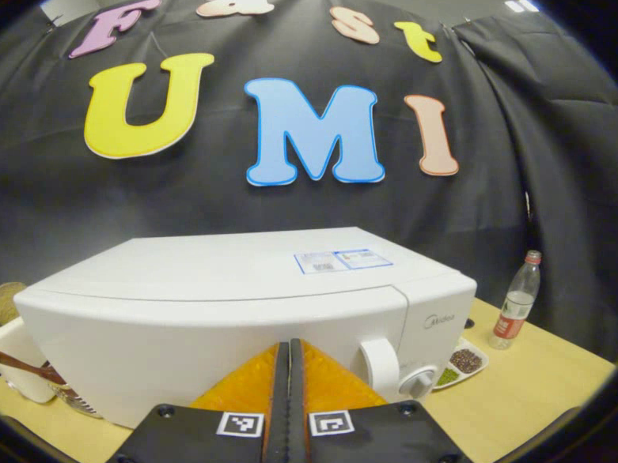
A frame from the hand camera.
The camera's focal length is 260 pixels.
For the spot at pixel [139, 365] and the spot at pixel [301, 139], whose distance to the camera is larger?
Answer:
spot at pixel [301, 139]
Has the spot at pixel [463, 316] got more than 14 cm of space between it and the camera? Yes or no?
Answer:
Yes
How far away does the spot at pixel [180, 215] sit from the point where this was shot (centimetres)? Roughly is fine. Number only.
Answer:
51
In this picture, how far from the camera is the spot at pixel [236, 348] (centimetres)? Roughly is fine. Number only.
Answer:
14
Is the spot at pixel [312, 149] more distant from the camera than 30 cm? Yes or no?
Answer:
Yes
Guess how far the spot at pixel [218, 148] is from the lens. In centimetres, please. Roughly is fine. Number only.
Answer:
52
